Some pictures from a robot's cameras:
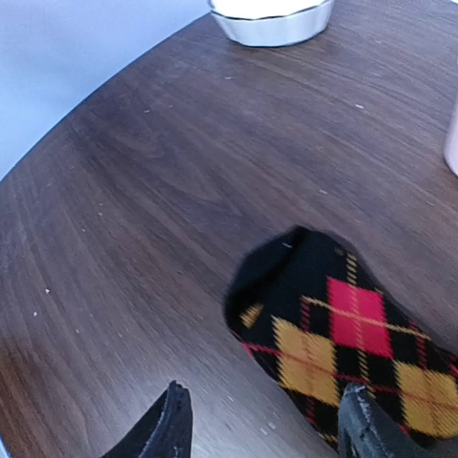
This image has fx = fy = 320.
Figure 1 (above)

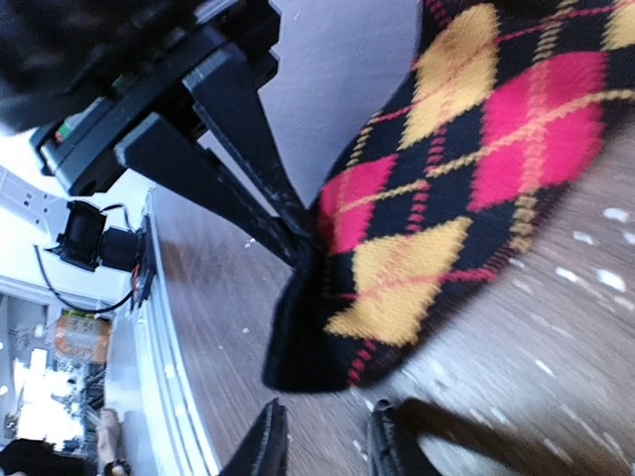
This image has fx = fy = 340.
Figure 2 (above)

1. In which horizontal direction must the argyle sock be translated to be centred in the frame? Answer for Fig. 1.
left
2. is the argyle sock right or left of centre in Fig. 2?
right
